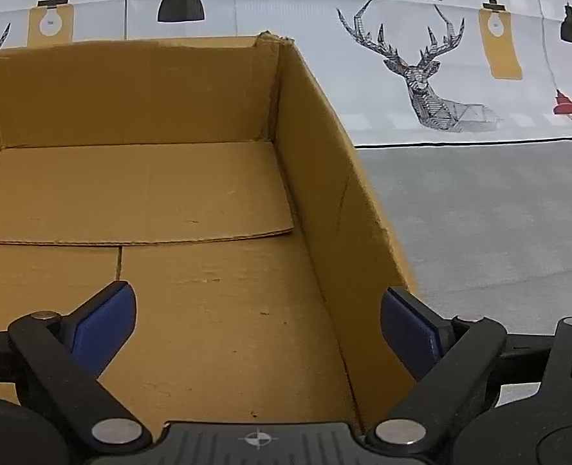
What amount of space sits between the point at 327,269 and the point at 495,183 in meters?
0.278

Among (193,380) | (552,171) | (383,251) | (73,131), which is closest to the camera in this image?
(383,251)

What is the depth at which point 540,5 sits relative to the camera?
25.10 inches

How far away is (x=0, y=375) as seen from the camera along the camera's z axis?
82mm

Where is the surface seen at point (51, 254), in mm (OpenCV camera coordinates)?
(-172, 20, 327)

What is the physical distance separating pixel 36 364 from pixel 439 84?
0.632 meters

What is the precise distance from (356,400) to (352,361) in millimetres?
23

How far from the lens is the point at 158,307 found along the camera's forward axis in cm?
30.4

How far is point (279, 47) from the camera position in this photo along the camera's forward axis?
391 millimetres

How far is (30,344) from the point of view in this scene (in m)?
0.080

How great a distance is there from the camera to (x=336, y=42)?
58.7 cm

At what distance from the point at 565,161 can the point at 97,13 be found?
0.620 m

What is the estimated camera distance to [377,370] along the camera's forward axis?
0.207m

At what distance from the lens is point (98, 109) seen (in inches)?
15.93

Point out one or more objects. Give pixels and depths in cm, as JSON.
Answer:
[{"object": "box", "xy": [136, 94], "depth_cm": 40.2}]

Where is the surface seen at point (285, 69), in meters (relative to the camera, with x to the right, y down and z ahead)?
(0.000, -0.139, 0.397)

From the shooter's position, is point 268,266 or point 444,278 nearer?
point 268,266

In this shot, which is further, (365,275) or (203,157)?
(203,157)
